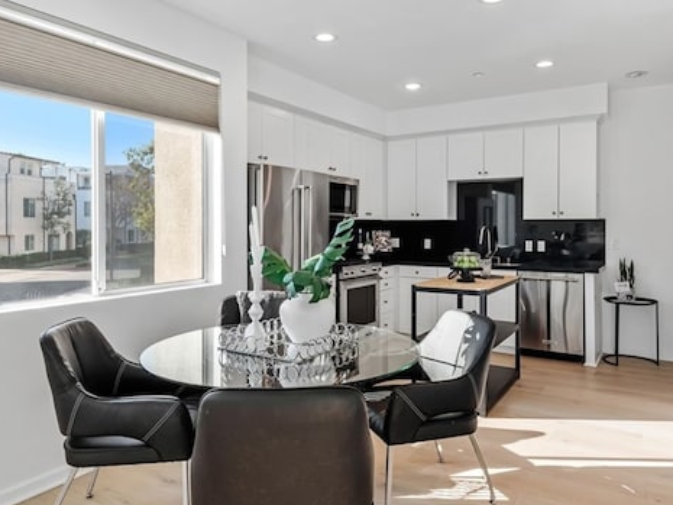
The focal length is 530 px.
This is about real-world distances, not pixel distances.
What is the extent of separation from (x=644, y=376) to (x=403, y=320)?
2462mm

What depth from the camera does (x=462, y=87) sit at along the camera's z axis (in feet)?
16.5

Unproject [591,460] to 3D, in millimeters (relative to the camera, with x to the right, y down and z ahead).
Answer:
(1406, 1149, 2949)

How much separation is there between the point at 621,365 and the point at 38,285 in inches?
192

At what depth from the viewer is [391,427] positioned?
83.6 inches

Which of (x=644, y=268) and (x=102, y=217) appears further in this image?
(x=644, y=268)

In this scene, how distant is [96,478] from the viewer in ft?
8.62

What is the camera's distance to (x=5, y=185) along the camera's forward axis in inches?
104

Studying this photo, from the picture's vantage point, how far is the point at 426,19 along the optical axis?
131 inches

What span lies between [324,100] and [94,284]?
282 centimetres

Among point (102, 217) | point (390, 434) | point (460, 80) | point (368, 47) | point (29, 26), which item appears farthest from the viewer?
point (460, 80)

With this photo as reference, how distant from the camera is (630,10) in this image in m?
3.19

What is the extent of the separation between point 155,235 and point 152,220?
3.7 inches

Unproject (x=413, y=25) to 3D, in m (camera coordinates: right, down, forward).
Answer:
(0.50, -1.49, 3.44)

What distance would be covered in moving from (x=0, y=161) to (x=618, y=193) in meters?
5.26

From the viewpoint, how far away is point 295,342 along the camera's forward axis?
230cm

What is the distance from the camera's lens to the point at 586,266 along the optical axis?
520cm

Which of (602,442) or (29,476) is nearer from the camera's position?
(29,476)

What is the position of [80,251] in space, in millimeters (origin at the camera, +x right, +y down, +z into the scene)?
(-1421, -9, 2964)

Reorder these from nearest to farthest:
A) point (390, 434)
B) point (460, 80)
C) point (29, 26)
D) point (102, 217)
point (390, 434)
point (29, 26)
point (102, 217)
point (460, 80)

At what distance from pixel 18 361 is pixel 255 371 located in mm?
1302

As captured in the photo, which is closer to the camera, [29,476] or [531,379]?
[29,476]

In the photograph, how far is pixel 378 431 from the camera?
218cm
